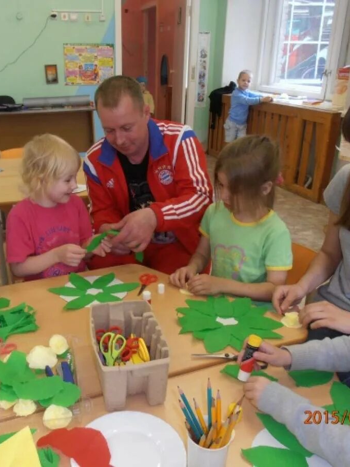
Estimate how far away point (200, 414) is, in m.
0.712
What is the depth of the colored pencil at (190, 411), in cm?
70.9
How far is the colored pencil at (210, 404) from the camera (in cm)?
71.2
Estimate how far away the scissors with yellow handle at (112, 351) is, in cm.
88.6
